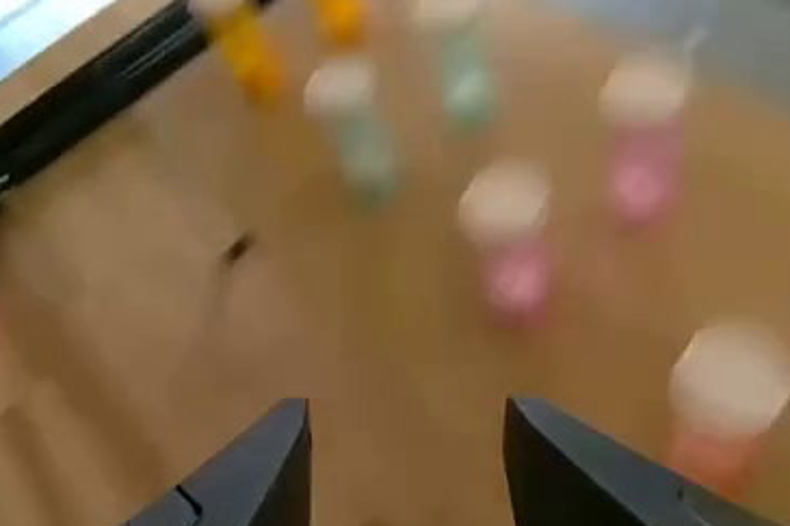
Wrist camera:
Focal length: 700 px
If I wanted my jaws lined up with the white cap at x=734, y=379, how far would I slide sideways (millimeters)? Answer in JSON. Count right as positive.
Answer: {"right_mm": 87}
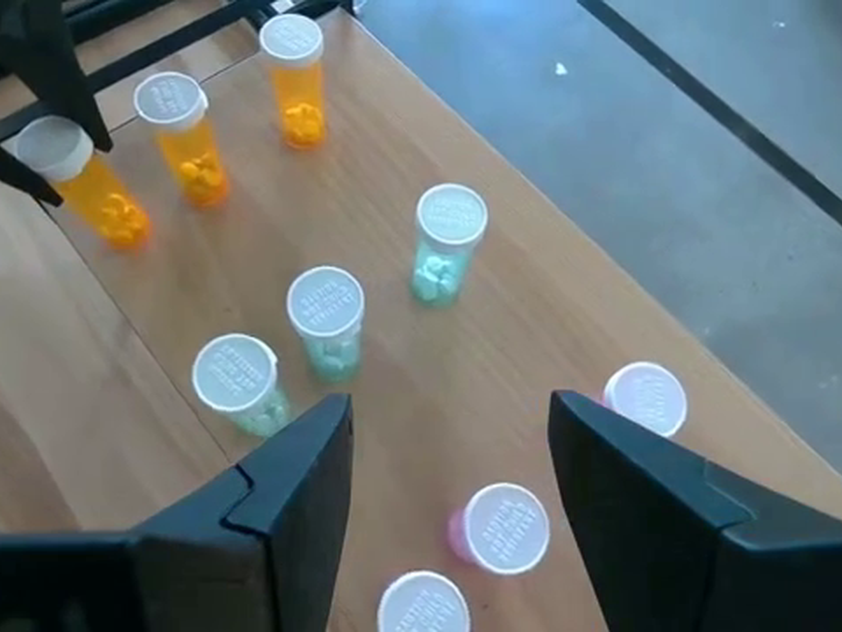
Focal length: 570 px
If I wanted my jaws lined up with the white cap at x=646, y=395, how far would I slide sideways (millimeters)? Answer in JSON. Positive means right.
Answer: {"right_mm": 69}
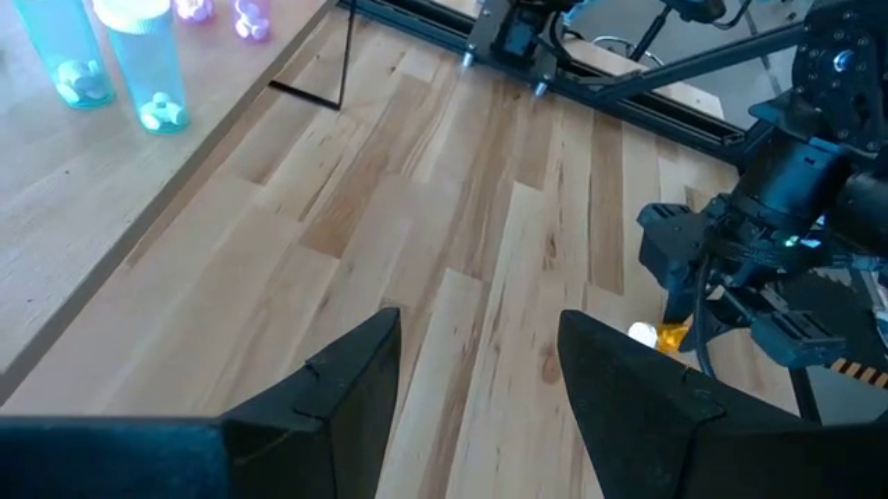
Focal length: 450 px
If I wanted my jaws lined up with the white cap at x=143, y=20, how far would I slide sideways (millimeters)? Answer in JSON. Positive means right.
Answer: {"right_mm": -133}
